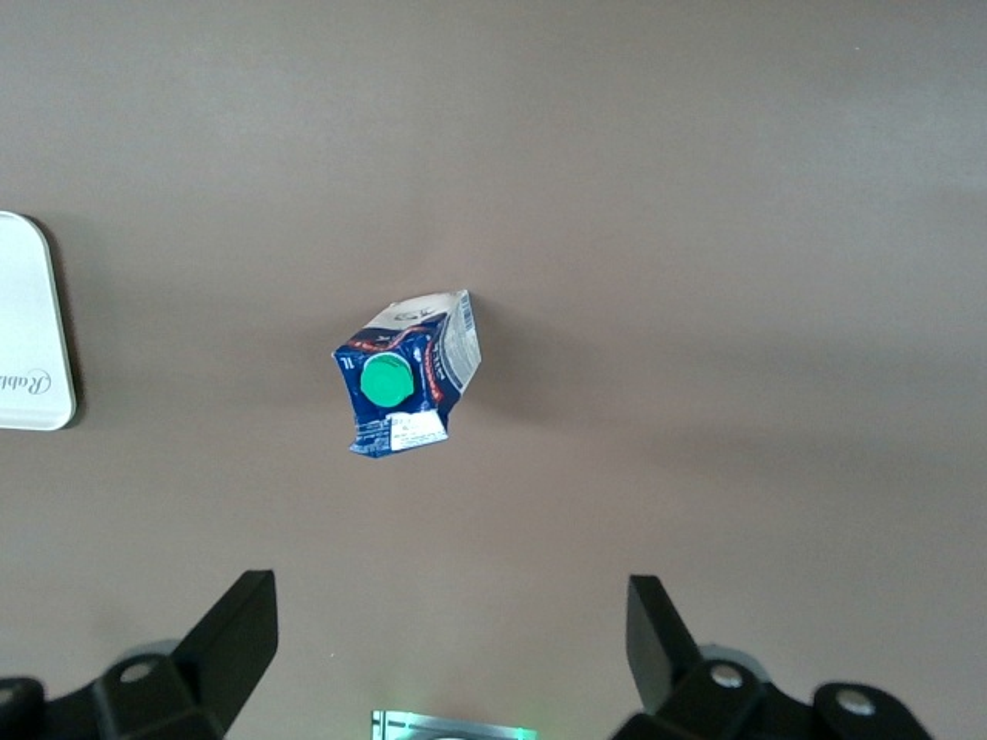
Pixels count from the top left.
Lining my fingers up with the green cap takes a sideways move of 6 centimeters left.
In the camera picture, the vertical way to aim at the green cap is up.
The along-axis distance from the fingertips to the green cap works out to 22 centimeters.
